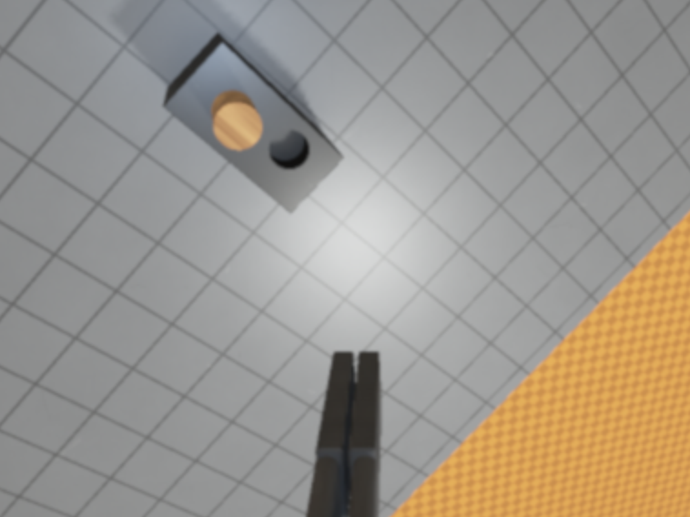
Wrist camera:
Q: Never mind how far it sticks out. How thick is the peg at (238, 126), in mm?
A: 26 millimeters.
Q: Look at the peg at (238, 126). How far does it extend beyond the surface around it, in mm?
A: 43 millimeters.
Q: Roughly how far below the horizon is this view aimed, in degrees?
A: 63 degrees.
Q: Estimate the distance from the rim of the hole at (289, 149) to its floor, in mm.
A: 24 millimeters.
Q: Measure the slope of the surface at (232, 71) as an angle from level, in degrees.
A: 0 degrees.
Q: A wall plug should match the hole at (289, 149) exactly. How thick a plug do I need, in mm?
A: 26 millimeters.
